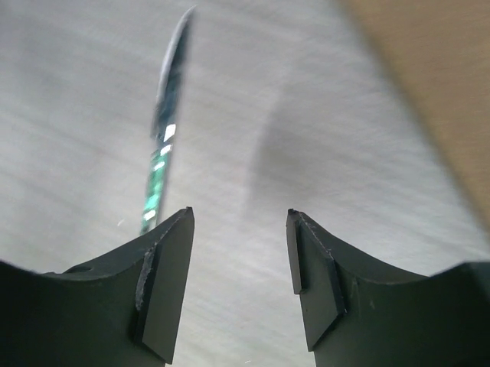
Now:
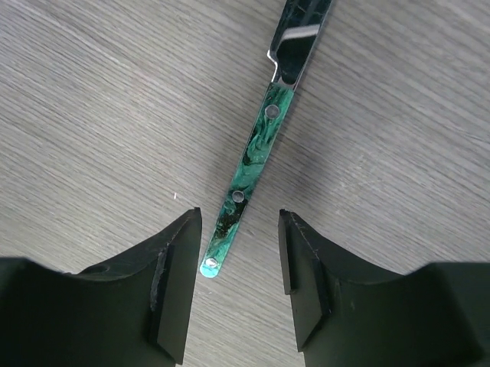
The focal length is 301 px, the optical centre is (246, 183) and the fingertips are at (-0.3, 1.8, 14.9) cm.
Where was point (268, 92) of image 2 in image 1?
[152, 157]
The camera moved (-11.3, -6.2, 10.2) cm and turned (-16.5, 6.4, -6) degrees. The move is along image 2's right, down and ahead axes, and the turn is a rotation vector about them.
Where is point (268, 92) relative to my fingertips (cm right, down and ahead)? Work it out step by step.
Same point in image 1: (152, 157)
Lens distortion: small
With the camera's turn undone = (152, 157) rotated by (16.5, -6.4, 6) degrees = (113, 48)
Shift in x = 113 - 268 = -155 px
Pixels from centre = 113 - 246 = -133 px
Depth = (focal length * move right - pixels from centre * move ahead) / shift = (301 * (-11.3) - (-133) * 10.2) / (-155) = (-3401.3 - (-1356.6)) / (-155) = -2044.7 / (-155) = 13.2 cm
Right of the camera = (x - centre x) * depth / focal length = (268 - 246) * 13.2 / 301 = 1.0 cm
Down from the camera = (y - centre y) * depth / focal length = (92 - 183) * 13.2 / 301 = -4.0 cm
From the fingertips = (right, down, depth) - fingertips = (1.0, -4.0, 13.2) - (-0.3, 1.8, 14.9) = (1.3, -5.8, -1.7) cm
Between the fingers? no
